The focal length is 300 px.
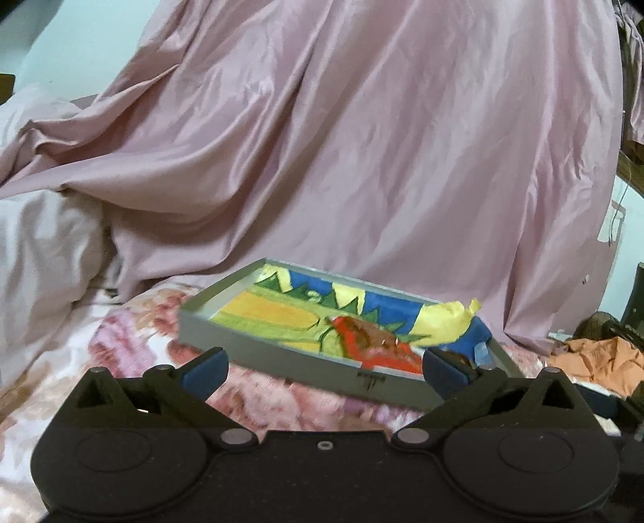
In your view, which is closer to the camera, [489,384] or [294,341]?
[489,384]

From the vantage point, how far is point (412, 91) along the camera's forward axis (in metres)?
0.466

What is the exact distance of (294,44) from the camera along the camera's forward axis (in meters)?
0.389

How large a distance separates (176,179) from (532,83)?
649 millimetres

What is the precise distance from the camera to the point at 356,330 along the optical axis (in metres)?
0.320

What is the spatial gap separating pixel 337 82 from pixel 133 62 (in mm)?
327

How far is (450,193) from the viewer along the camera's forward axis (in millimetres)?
484

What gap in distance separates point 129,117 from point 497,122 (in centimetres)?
63.4

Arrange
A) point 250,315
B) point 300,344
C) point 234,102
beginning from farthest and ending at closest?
point 234,102
point 250,315
point 300,344

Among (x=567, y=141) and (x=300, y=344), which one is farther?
(x=567, y=141)

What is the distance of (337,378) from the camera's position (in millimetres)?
239

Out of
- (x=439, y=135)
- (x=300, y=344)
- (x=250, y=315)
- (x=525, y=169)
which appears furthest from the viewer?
(x=525, y=169)

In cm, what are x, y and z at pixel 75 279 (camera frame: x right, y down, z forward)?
(-30.6, 0.2, 27.3)

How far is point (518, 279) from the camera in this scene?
1.909ft

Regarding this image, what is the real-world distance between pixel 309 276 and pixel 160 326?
0.252 meters

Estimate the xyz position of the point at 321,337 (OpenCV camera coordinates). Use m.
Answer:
(-0.004, 0.066, 0.329)

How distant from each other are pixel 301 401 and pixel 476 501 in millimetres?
238

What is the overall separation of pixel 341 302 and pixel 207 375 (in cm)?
35.3

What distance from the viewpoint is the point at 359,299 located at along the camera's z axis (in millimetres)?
467

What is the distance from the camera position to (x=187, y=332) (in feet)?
0.833

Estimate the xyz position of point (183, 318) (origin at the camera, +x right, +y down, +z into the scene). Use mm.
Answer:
(-129, 37, 250)

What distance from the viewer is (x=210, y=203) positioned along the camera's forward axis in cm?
38.3

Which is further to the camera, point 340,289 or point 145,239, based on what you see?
point 340,289
